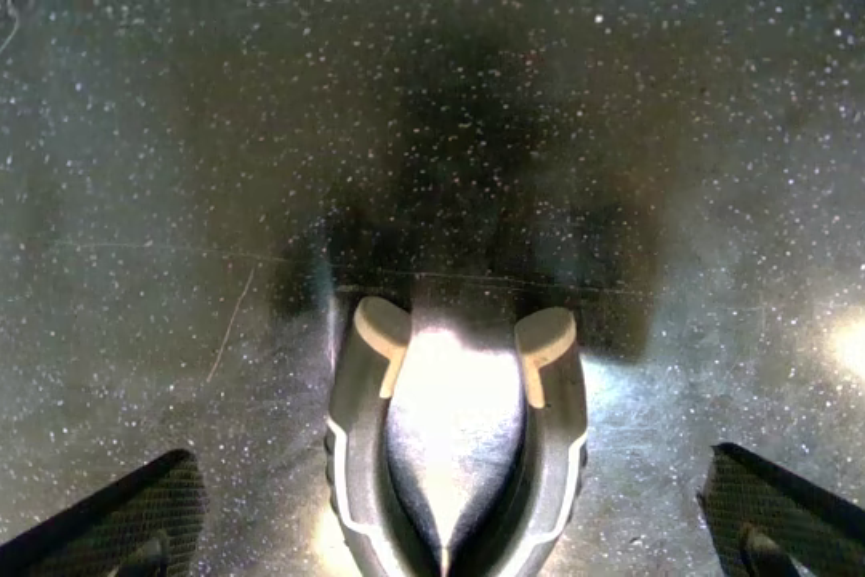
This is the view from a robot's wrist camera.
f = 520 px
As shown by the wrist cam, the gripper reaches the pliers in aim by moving down.
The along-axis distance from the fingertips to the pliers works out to 1 centimeter.
